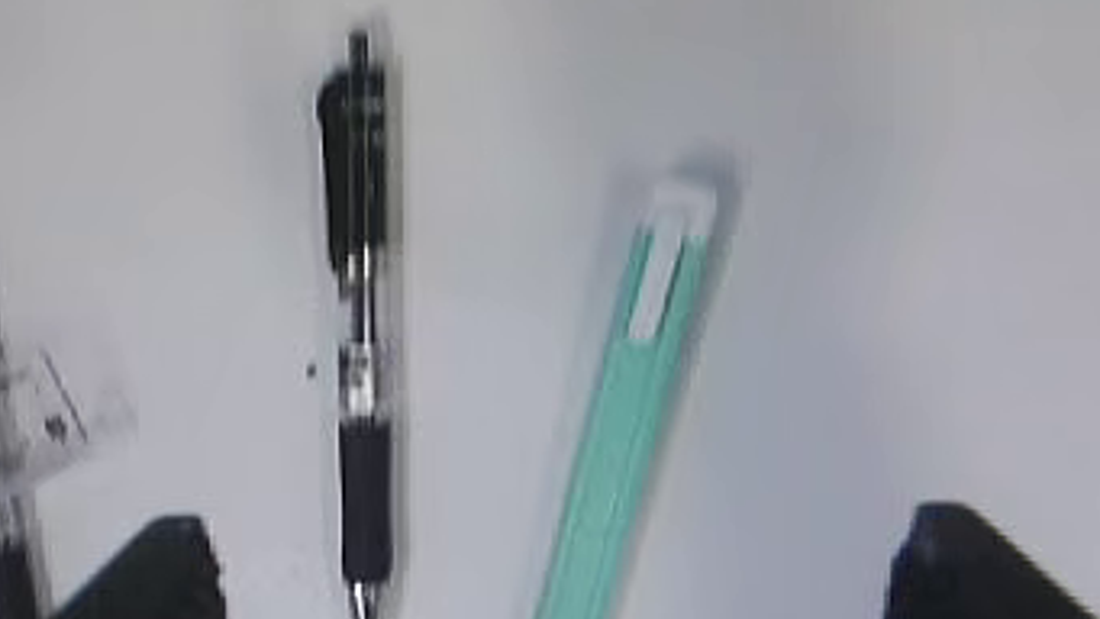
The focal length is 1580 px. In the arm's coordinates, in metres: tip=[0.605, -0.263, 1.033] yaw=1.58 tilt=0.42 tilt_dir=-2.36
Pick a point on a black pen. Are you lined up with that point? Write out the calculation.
Black pen: at (353, 95)
Spot straight below the gripper: (837, 207)
Gap right in the image ≈ -0.108 m
Gap up in the image ≈ 0.023 m
Image right, in the arm's axes = (cos(yaw), sin(yaw)) = (cos(1.58), sin(1.58)) = (-0.009, 1.000)
Image up, in the arm's axes = (-sin(yaw), cos(yaw)) = (-1.000, -0.009)
Move = gap right × image right + gap up × image up = -0.108 × (-0.009, 1.000) + 0.023 × (-1.000, -0.009) = (-0.022, -0.108) m
Target = tip + move = (0.605, -0.263) + (-0.022, -0.108) = (0.583, -0.371) m
Distance to move = √((-0.022)² + (-0.108)²) = 0.110 m
Lined up (within 0.02 m)? 0.110 ≥ 0.02, so no
